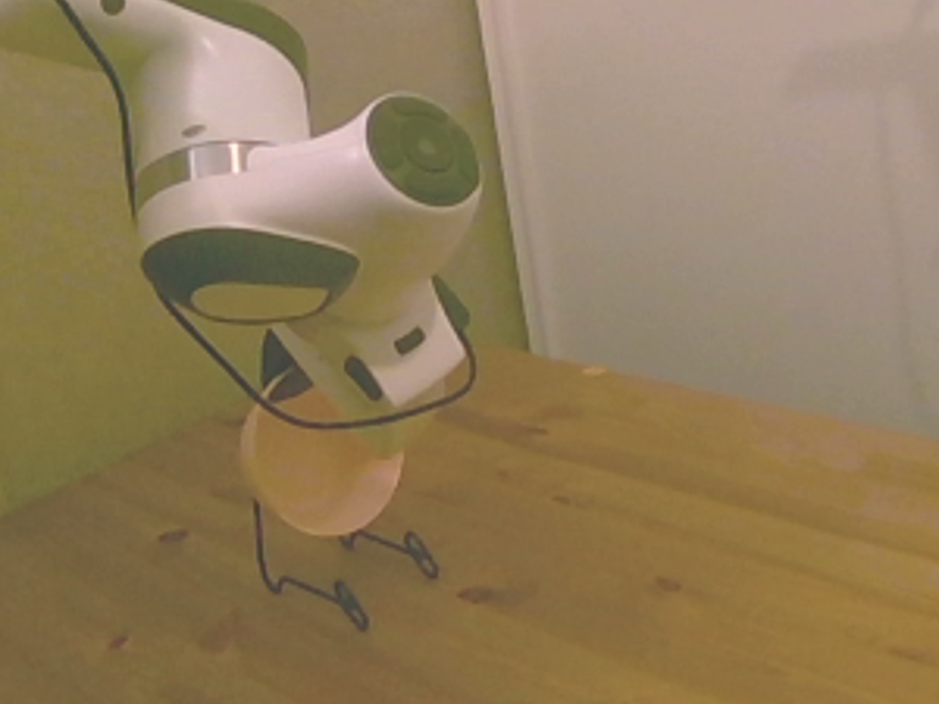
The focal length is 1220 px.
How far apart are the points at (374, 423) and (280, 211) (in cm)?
21.9
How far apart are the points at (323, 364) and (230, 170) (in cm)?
21.5
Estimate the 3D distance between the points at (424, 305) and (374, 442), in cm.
10.7
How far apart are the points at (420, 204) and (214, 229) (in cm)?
10.3
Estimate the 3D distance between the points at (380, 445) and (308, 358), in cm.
7.6
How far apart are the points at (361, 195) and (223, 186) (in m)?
0.069
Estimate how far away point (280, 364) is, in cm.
85.7
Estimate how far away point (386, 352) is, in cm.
73.7
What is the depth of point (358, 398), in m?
0.786
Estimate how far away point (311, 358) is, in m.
0.804
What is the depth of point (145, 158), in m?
0.640
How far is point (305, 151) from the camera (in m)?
0.629
